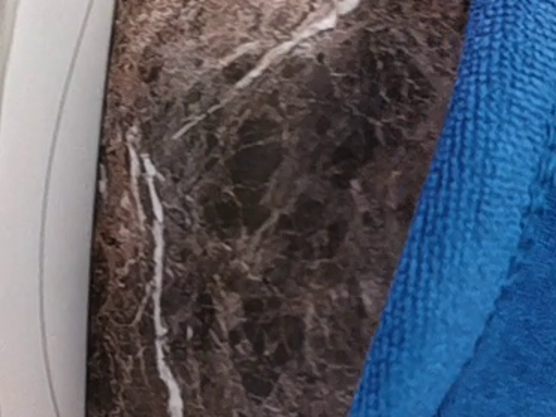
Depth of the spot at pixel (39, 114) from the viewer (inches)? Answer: 6.2 inches
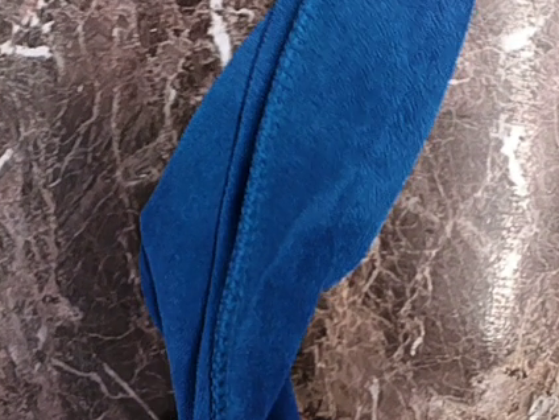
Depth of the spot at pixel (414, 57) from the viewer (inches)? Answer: 6.5 inches
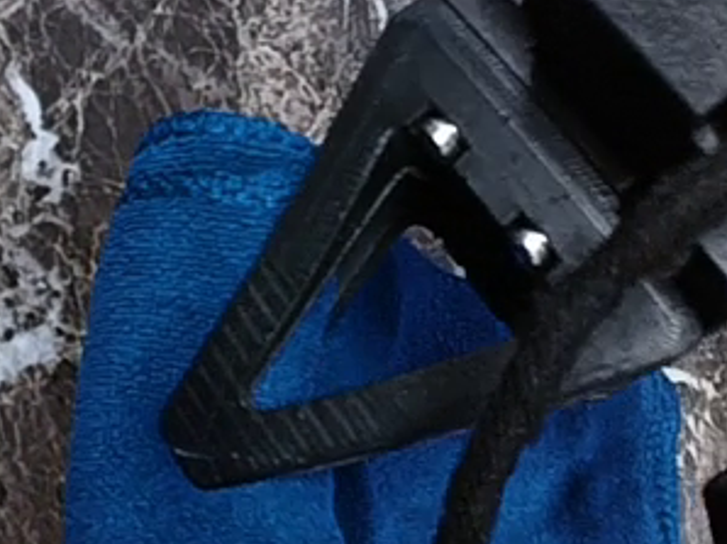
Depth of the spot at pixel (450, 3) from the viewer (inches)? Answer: 4.9 inches
